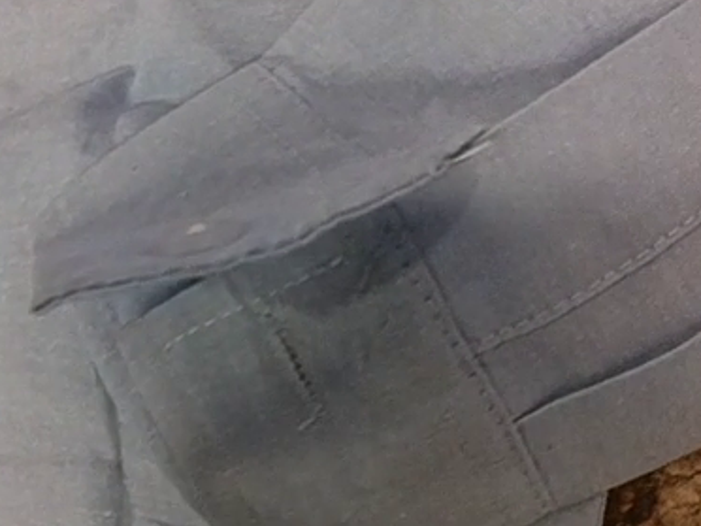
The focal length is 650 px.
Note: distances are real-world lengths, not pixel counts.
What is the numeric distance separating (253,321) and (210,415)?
0.019 m

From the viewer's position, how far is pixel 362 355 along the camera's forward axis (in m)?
0.104

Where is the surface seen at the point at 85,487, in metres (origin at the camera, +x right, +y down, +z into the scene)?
(-0.055, 0.047, 0.122)

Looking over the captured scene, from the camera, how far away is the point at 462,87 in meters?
0.107

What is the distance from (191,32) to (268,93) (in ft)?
0.084

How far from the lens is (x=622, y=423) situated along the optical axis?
94 millimetres

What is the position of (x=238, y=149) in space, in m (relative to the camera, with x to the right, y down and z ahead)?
(-0.020, -0.021, 0.115)

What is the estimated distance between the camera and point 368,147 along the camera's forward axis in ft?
0.352

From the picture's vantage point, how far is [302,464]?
0.108 m

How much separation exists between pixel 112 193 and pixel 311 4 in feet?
0.178

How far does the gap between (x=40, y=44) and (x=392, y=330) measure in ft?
0.349

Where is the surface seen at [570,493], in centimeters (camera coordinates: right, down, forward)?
(3.7, 3.8, 9.9)

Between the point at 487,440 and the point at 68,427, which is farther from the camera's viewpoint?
the point at 68,427

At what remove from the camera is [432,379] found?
0.101 m

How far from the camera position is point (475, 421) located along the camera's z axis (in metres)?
0.100

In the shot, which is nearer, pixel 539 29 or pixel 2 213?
pixel 539 29

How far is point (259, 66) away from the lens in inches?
4.73

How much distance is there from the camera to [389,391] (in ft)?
0.336

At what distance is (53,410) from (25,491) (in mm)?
21

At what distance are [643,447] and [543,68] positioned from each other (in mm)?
64
